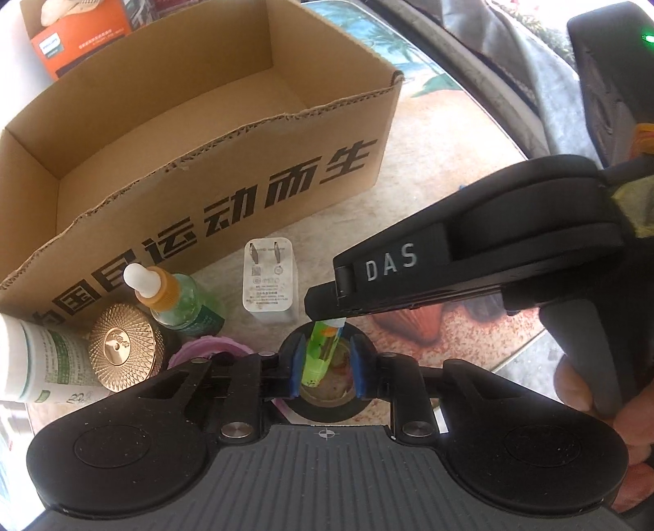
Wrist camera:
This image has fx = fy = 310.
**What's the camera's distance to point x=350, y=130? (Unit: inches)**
About 6 inches.

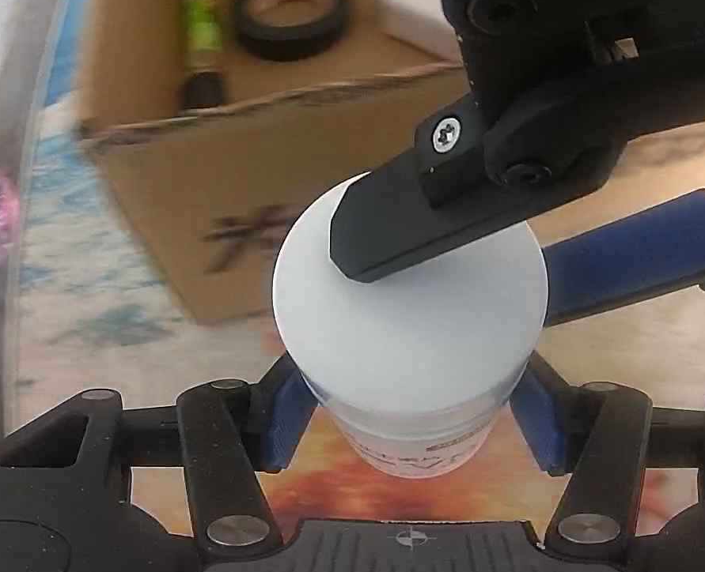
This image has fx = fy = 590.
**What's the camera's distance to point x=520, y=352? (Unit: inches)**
About 4 inches.

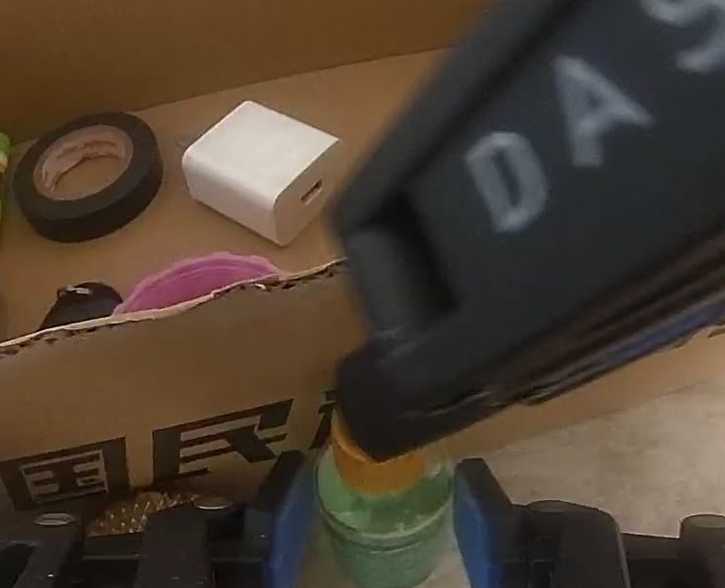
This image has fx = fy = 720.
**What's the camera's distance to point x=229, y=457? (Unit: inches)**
About 7 inches.

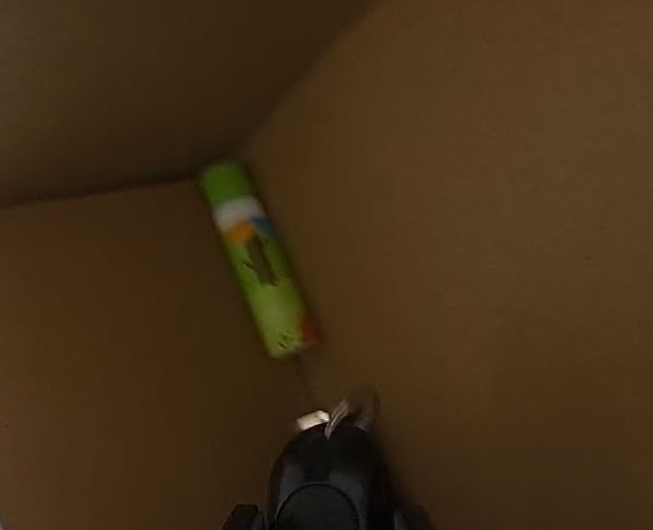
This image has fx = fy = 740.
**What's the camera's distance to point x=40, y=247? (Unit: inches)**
About 8 inches.

